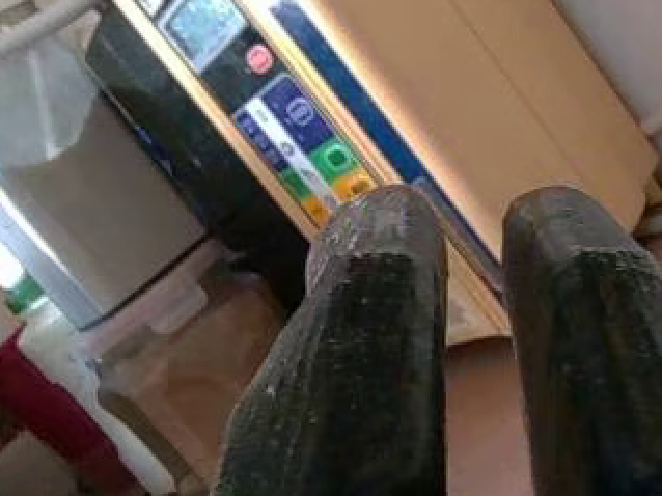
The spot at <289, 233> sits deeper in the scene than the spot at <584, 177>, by 85 millimetres.
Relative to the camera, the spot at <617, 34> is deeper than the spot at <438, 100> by 73 millimetres.
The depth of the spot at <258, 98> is 434 millimetres.
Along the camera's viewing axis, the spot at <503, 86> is 400 millimetres out.
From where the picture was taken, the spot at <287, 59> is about 398 millimetres away.
